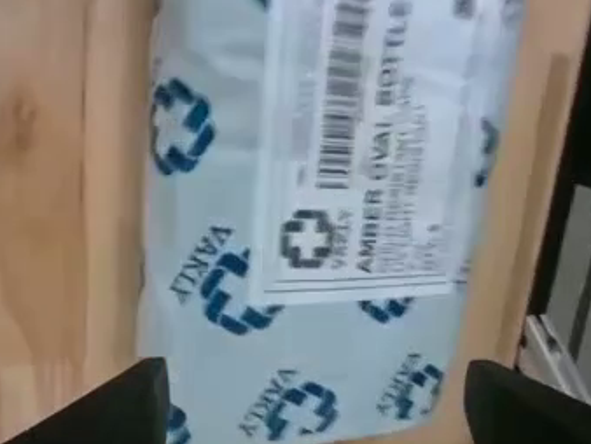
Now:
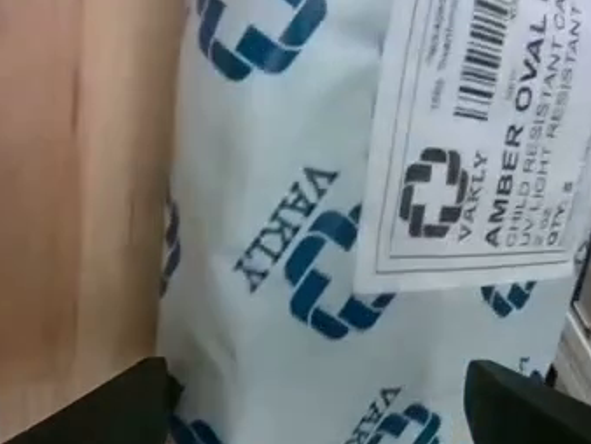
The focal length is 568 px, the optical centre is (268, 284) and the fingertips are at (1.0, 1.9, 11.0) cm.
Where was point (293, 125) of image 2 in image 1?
[201, 201]
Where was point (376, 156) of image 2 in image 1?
[258, 218]
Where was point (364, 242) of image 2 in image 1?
[254, 272]
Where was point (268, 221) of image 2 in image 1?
[188, 260]
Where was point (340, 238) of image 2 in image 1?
[236, 270]
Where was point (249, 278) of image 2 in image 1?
[178, 295]
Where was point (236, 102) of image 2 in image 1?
[168, 189]
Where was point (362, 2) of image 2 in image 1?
[240, 127]
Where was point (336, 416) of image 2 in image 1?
[246, 387]
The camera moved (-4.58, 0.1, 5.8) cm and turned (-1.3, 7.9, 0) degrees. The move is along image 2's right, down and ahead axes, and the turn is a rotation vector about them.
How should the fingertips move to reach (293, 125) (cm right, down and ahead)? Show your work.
In image 1: (201, 201)
Lens distortion: small
With the camera's turn undone = (201, 201) rotated by (1.3, -7.9, 0) degrees = (119, 185)
Parallax in x = 119 - 293 = -174 px
Pixels from centre = 119 - 268 = -149 px
Depth = (focal length * move right - pixels from centre * move ahead) / parallax = (568 * (-4.58) - (-149) * 5.8) / (-174) = (-2601.44 - (-864.2)) / (-174) = -1737.24 / (-174) = 10.0 cm
Right of the camera = (x - centre x) * depth / focal length = (293 - 268) * 10.0 / 568 = 0.4 cm
Down from the camera = (y - centre y) * depth / focal length = (125 - 284) * 10.0 / 568 = -2.8 cm
From the fingertips = (right, down, depth) - fingertips = (0.4, -2.8, 10.0) - (1.0, 1.9, 11.0) = (-0.6, -4.7, -1.0) cm
Between the fingers? no
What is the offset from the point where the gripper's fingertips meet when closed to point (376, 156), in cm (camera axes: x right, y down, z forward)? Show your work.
In image 1: (258, 218)
Lens distortion: small
With the camera's turn undone = (258, 218) rotated by (1.3, -7.9, 0) degrees = (179, 204)
Parallax in x = 179 - 376 = -197 px
Pixels from centre = 179 - 268 = -89 px
Depth = (focal length * move right - pixels from centre * move ahead) / parallax = (568 * (-4.58) - (-89) * 5.8) / (-197) = (-2601.44 - (-516.2)) / (-197) = -2085.24 / (-197) = 10.6 cm
Right of the camera = (x - centre x) * depth / focal length = (376 - 268) * 10.6 / 568 = 2.0 cm
Down from the camera = (y - centre y) * depth / focal length = (156 - 284) * 10.6 / 568 = -2.4 cm
From the fingertips = (right, down, depth) - fingertips = (2.0, -2.4, 10.6) - (1.0, 1.9, 11.0) = (1.0, -4.3, -0.4) cm
Between the fingers? no
